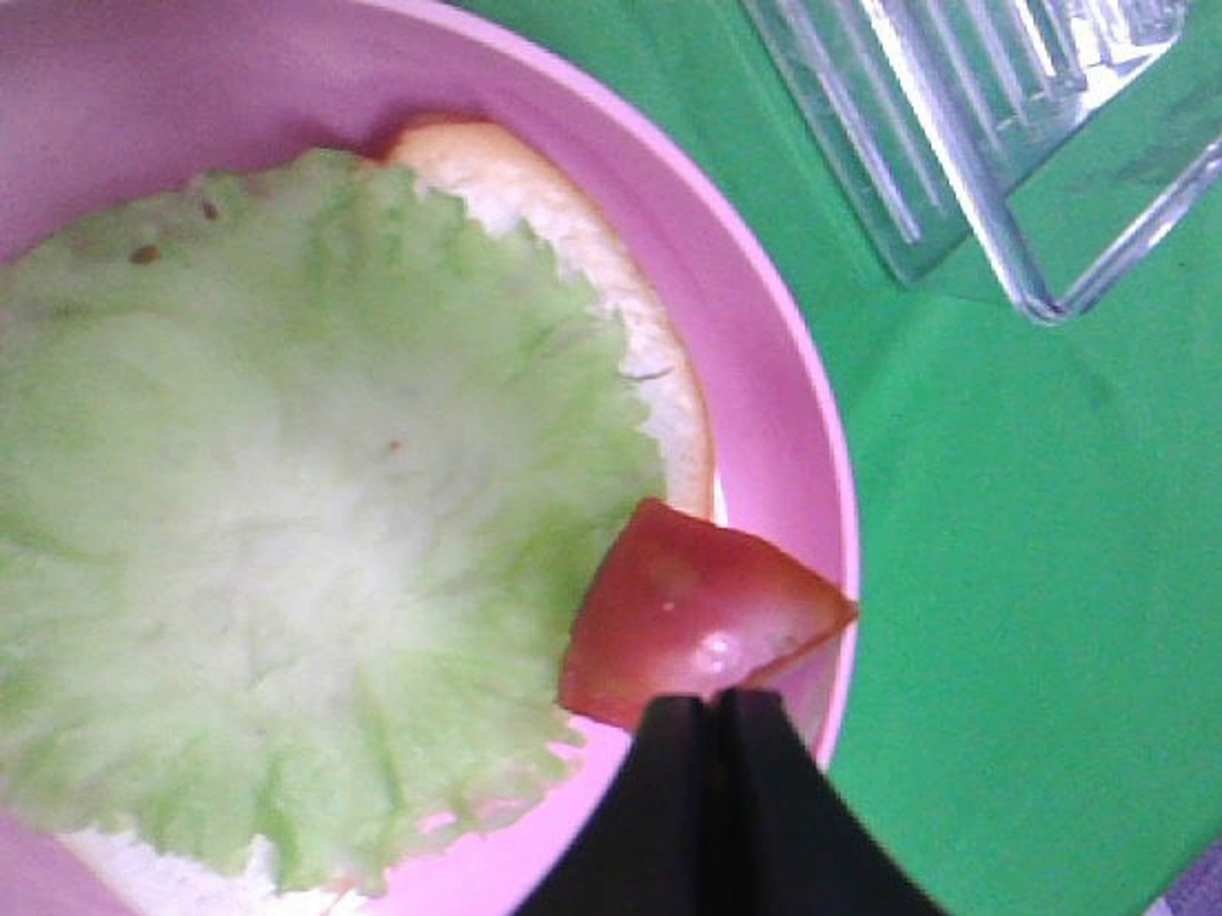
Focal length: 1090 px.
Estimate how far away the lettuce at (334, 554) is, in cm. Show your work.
True span ≈ 12.1 cm
Opposite edges: (334, 151), (334, 890)
Apparent span = 890 − 151 = 739 px
Depth = focal length × true span / apparent span = 1090 × 12.1 / 739 = 17.8 cm
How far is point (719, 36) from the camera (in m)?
0.228
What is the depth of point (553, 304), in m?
0.186
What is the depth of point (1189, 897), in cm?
135.2
